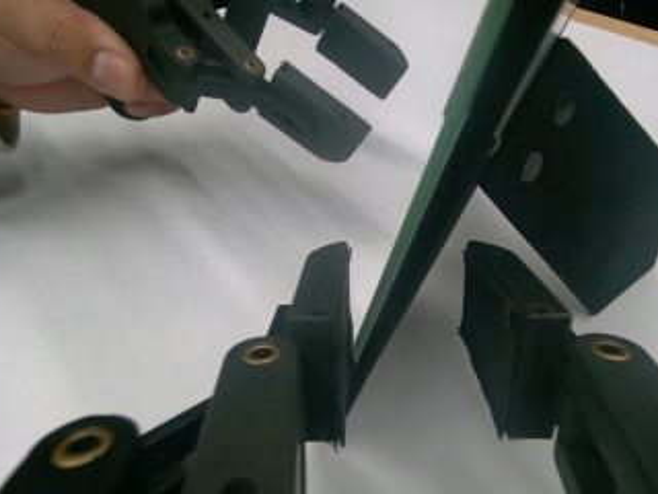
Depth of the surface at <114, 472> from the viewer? The surface at <114, 472> sits about 5.3 cm away.
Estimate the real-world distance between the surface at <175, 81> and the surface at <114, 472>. ~15.0 cm
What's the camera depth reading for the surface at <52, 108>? Around 23.2 cm.
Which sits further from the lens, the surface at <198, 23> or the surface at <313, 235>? The surface at <313, 235> is more distant.
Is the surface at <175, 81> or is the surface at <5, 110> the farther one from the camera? Farther: the surface at <5, 110>
